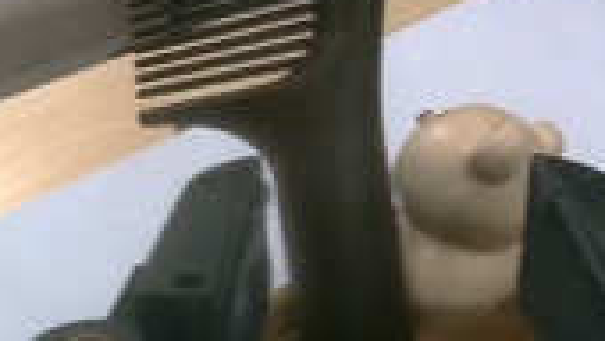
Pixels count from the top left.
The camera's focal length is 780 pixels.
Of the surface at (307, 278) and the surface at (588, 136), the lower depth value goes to the surface at (307, 278).
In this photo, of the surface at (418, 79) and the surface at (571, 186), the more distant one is the surface at (418, 79).
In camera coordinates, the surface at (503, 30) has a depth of 400 mm.
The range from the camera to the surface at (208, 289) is 73 mm.
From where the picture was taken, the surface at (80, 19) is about 1864 mm away.
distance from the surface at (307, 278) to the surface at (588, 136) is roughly 256 mm
